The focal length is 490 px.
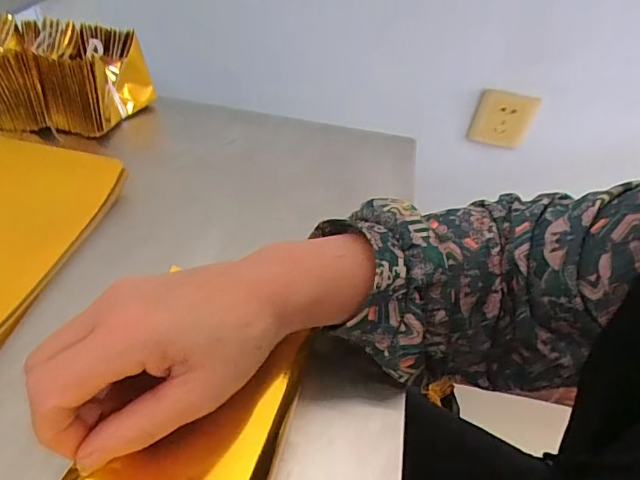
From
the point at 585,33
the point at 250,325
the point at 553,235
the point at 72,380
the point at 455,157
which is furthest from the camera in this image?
the point at 455,157

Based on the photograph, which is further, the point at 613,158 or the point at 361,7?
the point at 613,158

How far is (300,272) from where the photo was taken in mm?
269

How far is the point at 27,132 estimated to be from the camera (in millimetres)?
483

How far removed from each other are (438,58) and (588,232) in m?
0.357

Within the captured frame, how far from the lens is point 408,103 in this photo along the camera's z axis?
27.40 inches

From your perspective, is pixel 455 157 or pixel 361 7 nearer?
pixel 361 7

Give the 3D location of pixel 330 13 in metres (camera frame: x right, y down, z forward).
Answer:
(0.009, -0.202, 0.452)

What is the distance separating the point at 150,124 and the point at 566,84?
596 millimetres

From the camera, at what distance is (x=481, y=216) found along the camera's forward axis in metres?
0.351

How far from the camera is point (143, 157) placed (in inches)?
18.89

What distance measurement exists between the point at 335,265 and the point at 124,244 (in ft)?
0.725

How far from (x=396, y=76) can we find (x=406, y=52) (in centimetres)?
6.0

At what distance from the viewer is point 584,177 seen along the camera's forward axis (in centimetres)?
89.4

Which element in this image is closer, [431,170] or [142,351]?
[142,351]

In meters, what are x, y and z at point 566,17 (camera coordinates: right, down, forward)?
(0.306, -0.275, 0.637)

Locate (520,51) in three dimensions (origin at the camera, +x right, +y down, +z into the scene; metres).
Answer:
(0.257, -0.241, 0.654)

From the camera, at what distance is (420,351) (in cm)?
29.7

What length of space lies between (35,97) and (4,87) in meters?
0.027

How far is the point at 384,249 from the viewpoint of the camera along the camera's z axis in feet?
0.973

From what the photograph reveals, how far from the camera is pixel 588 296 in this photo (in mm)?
290

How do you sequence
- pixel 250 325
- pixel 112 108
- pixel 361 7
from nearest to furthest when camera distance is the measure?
pixel 250 325, pixel 361 7, pixel 112 108

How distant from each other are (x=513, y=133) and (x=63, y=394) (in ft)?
2.513
